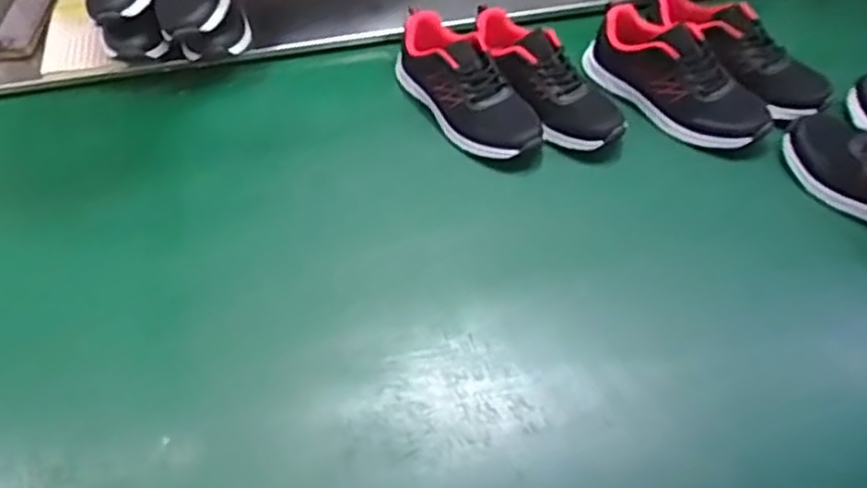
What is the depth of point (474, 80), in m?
0.89
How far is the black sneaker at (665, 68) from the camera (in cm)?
92.1
